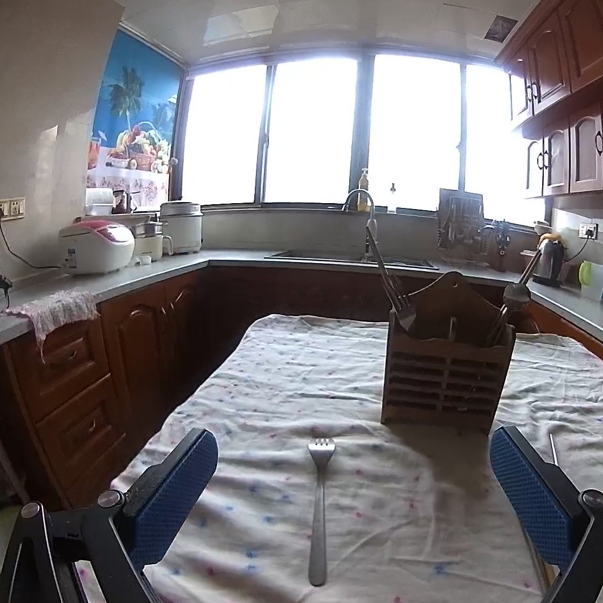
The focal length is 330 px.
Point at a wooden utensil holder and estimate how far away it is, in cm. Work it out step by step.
Location: (436, 382)
Edges: (443, 424), (456, 272)
Apparent size = sqrt((456 - 443)^2 + (424 - 272)^2) = 153 px
Physical size: about 18.9 cm
Depth = focal length * physical size / apparent size = 330 * 18.9 / 153 = 40.8 cm
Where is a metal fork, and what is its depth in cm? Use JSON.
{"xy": [323, 448], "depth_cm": 32.9}
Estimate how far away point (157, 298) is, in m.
1.102
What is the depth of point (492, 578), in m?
0.187
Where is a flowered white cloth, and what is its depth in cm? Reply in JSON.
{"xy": [430, 589], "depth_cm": 18.4}
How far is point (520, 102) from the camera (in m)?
1.400
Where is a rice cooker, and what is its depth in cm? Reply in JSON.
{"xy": [92, 246], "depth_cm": 94.9}
